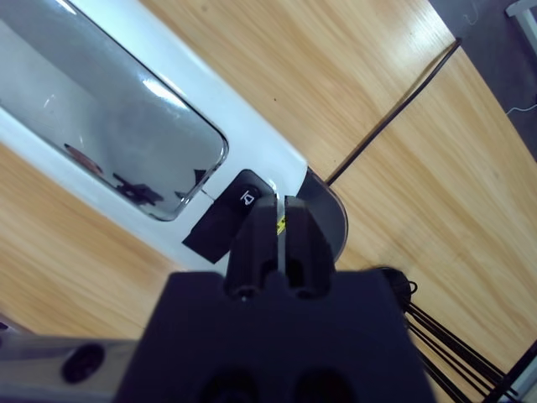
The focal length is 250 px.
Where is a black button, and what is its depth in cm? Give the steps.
Location: (211, 237)
Edge pixels: (199, 254), (259, 177)
Size in the image = √((259 − 199)² + (254 − 177)²) = 98 px
Physical size ≈ 4.7 cm
Depth = focal length × physical size / size in the image = 250 × 4.7 / 98 = 12.0 cm
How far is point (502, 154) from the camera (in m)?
0.395
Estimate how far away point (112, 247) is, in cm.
31.6
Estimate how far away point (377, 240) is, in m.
0.386
